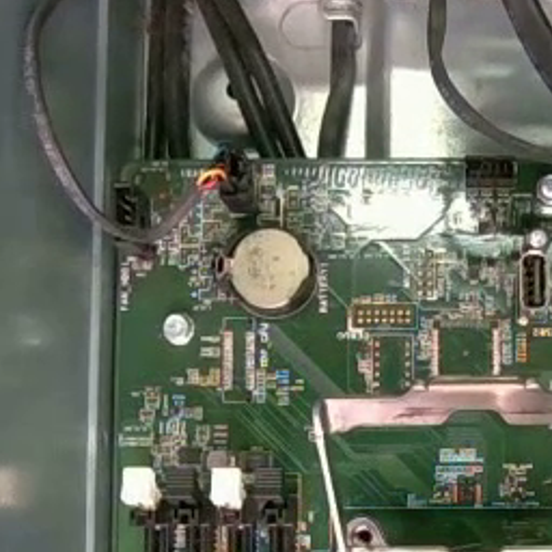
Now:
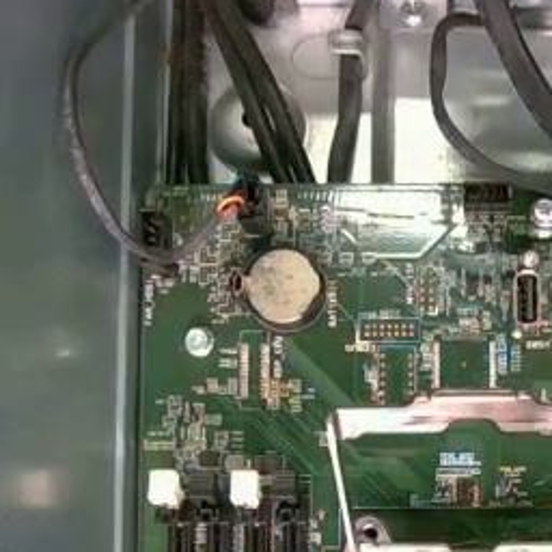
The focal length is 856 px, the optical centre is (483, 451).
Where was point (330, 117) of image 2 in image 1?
[322, 89]
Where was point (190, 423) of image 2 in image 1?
[169, 417]
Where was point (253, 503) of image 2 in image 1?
[236, 503]
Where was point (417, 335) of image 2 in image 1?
[414, 321]
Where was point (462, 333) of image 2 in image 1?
[463, 319]
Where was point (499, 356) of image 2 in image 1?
[503, 345]
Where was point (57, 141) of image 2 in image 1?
[18, 105]
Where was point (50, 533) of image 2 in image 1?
[10, 537]
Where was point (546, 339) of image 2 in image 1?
out of view
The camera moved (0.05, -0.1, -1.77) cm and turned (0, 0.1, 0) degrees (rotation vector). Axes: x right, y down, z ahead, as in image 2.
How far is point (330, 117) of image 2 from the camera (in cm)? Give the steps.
Match in image 1: (322, 89)
Lens distortion: small
With the camera's turn undone = (322, 89) rotated by (0, -0.1, 0) degrees = (320, 89)
Parallax in y = 89 - 117 = -28 px
Pixels from centre = 89 - 451 = -362 px
Depth = (focal length · move down - pixels from centre · move ahead) / parallax = (856 · (-0.1) - (-362) · (-1.77)) / (-28) = (-85.6 - 640.74) / (-28) = -726.34 / (-28) = 25.9 cm
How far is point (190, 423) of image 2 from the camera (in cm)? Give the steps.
Match in image 1: (169, 417)
Lens distortion: small
With the camera's turn undone = (169, 417) rotated by (0, -0.1, 0) degrees = (167, 417)
Parallax in x = 167 - 190 = -23 px
Pixels from centre = 167 - 483 = -316 px
Depth = (focal length · move right - pixels from centre · move ahead) / parallax = (856 · 0.05 - (-316) · (-1.77)) / (-23) = (42.8 - 559.32) / (-23) = -516.52 / (-23) = 22.5 cm
